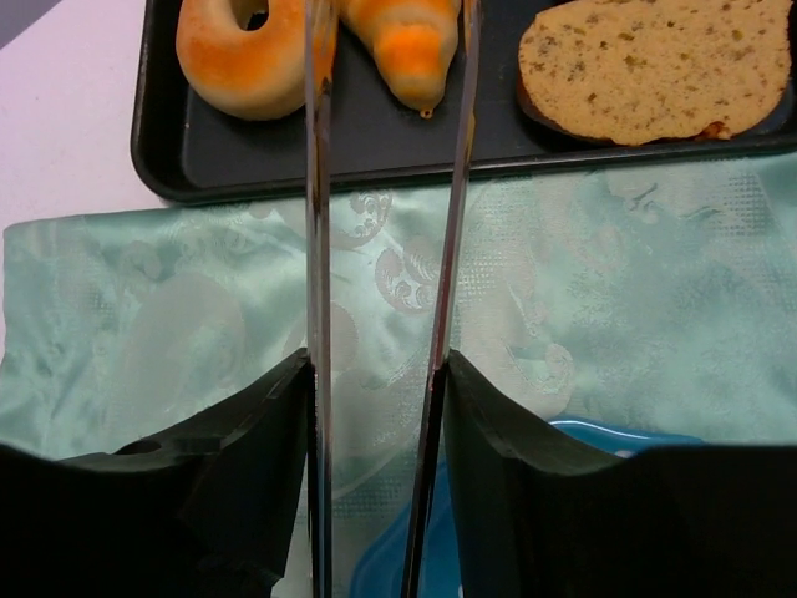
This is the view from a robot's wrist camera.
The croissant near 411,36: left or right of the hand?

Right

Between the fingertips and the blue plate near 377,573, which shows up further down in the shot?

The blue plate near 377,573

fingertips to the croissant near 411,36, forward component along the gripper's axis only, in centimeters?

16.1 cm

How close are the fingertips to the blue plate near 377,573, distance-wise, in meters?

0.094 m

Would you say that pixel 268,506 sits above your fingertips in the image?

No

